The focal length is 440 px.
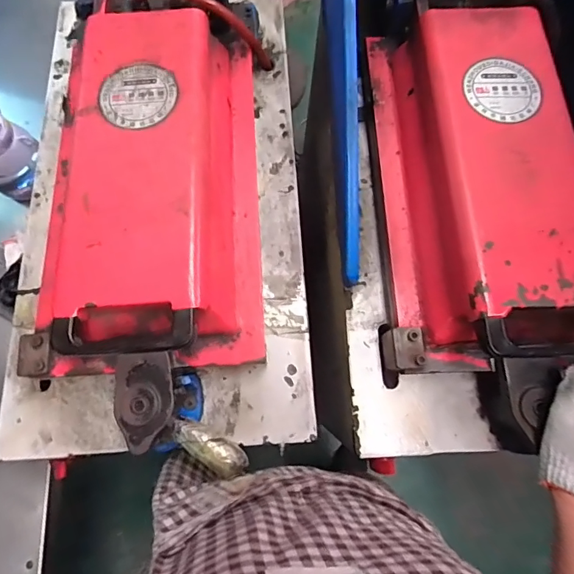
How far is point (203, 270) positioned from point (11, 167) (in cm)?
46.8

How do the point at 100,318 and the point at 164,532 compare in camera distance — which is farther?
the point at 100,318

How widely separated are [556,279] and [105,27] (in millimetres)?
648

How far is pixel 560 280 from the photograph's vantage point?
0.482 m

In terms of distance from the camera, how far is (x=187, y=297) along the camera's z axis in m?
0.483

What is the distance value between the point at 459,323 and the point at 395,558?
1.010ft

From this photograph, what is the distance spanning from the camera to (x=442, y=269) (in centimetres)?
54.2

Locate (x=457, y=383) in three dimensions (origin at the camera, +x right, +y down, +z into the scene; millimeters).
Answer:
(221, 119, 593)

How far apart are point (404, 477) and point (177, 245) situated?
1.382m

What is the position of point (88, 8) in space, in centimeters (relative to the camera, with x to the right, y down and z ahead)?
(-30.0, -42.1, 61.4)

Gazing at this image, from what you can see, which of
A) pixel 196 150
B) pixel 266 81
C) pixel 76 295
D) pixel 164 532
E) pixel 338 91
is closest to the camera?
pixel 164 532

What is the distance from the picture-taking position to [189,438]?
1.661 ft

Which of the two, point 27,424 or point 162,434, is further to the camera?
point 27,424

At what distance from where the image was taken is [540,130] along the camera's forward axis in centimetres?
51.8

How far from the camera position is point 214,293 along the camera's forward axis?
20.72 inches

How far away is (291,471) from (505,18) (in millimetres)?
647

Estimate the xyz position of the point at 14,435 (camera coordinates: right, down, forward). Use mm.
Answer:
(-338, 179, 574)

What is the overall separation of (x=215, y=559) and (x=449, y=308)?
0.370m

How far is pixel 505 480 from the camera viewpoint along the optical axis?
1.450 metres

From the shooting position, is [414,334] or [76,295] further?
[414,334]

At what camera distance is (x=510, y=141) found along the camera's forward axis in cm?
52.4

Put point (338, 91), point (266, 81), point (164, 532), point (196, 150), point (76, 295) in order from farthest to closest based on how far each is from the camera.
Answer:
point (266, 81), point (338, 91), point (196, 150), point (76, 295), point (164, 532)

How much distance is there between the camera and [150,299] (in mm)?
481
